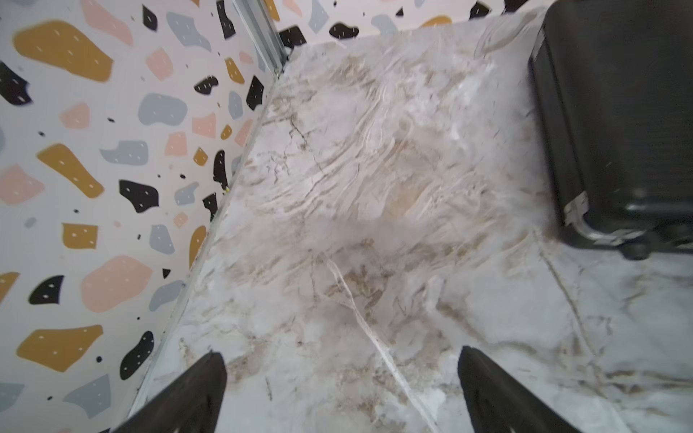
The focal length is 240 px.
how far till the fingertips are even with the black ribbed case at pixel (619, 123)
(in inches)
4.0
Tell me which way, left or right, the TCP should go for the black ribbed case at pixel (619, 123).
right
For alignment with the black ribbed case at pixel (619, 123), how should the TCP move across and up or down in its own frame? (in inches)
6.9 right / 2.8 up
